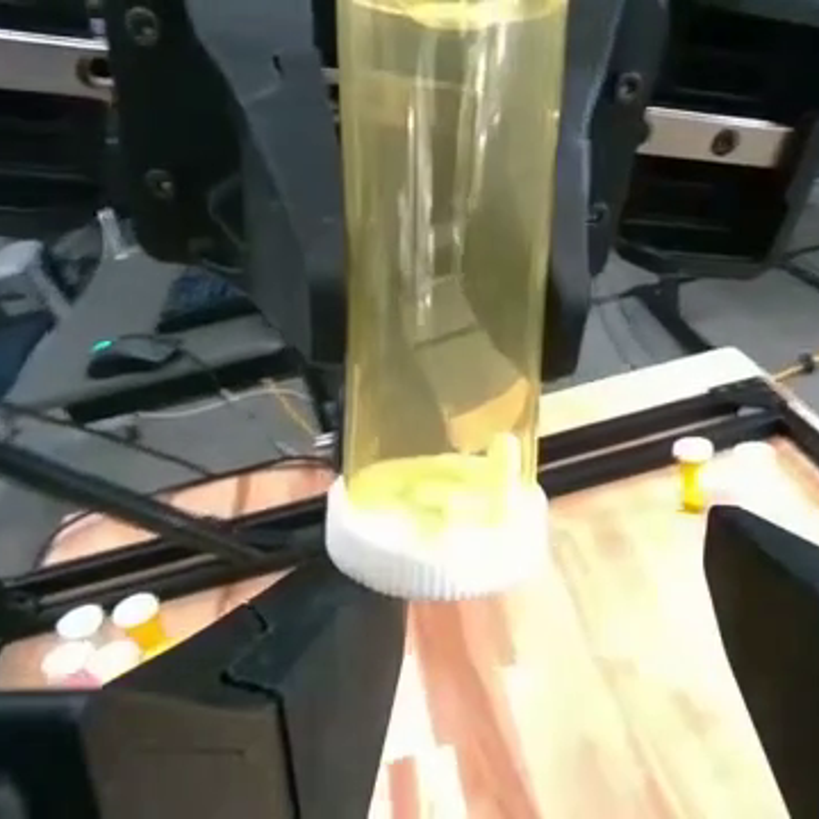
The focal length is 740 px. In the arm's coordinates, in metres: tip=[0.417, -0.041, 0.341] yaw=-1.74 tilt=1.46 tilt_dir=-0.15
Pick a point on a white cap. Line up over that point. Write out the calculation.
White cap: at (437, 544)
Spot straight below the gripper: (570, 534)
Gap right in the picture ~ -0.014 m
Gap up in the picture ~ -0.024 m
Picture right, in the arm's axes = (cos(yaw), sin(yaw)) = (cos(-1.74), sin(-1.74)) = (-0.168, -0.986)
Picture up, in the arm's axes = (-sin(yaw), cos(yaw)) = (0.986, -0.168)
Move = gap right * picture right + gap up * picture up = -0.014 * (-0.168, -0.986) + (-0.024) * (0.986, -0.168) = (-0.021, 0.018) m
Target = tip + move = (0.417, -0.041) + (-0.021, 0.018) = (0.396, -0.023) m
Distance to move = sqrt((-0.021)**2 + 0.018**2) = 0.028 m
Lined up before moving (within 0.02 m)? 0.028 >= 0.02, so no
